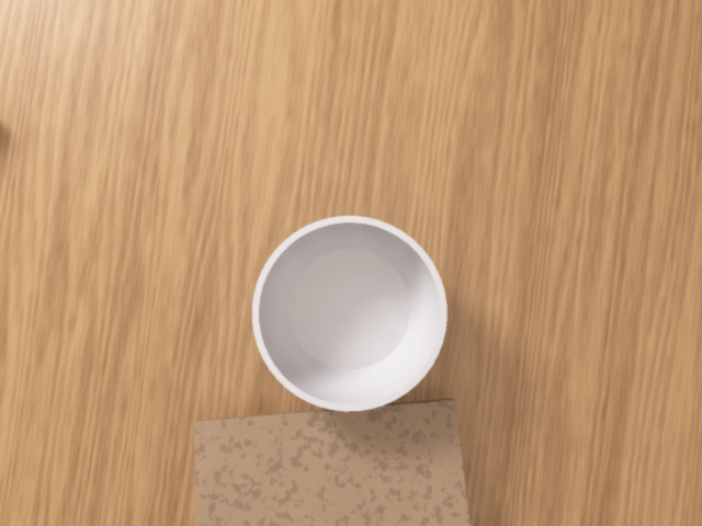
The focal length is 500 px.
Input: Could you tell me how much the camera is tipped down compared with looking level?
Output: 88 degrees.
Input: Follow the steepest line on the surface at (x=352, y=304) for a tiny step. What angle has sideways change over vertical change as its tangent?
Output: 90 degrees.
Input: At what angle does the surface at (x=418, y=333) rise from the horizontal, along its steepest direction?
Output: 60 degrees.
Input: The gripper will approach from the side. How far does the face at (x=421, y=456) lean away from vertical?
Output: 79 degrees.
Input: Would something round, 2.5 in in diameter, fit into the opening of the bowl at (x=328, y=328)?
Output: Yes.
